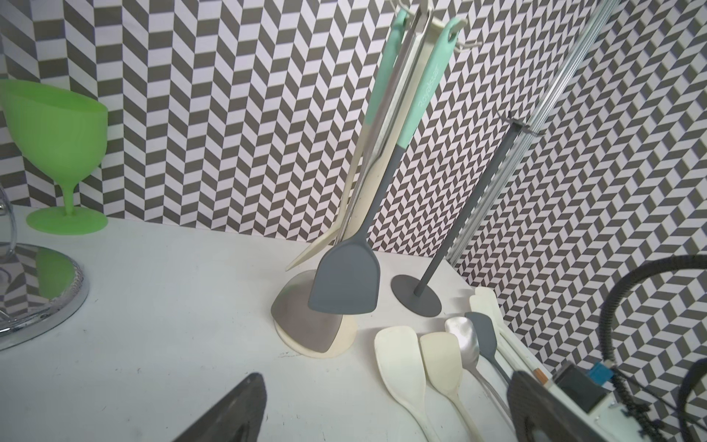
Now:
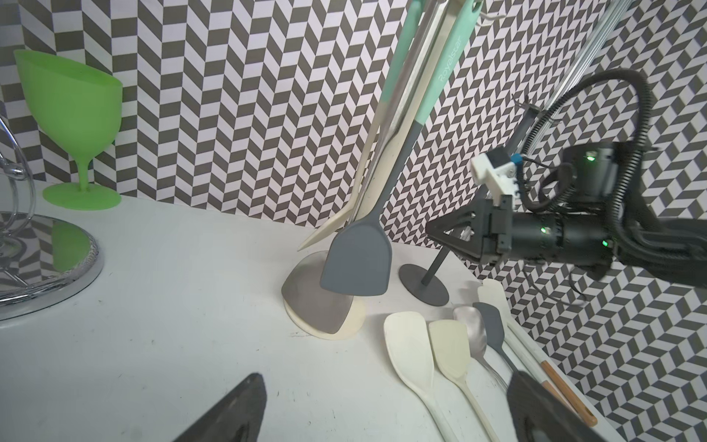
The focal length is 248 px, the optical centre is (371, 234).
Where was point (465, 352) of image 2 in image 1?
[457, 364]
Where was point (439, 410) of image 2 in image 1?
[431, 427]
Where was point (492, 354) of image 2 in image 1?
[484, 364]
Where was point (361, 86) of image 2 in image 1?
[348, 102]
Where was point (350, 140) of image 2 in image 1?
[339, 155]
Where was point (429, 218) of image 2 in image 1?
[420, 227]
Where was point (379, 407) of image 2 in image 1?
[370, 427]
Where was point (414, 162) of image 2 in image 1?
[404, 174]
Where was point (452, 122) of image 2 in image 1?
[440, 133]
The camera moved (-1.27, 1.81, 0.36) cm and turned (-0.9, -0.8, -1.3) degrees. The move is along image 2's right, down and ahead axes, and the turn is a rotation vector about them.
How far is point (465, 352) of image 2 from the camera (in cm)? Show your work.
In image 1: (457, 364)
Lens distortion: small, but non-square pixels can throw off triangulation
Depth ≈ 44.3 cm
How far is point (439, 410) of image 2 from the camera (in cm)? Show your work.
In image 1: (431, 427)
Lens distortion: small, but non-square pixels can throw off triangulation
Depth ≈ 34.8 cm
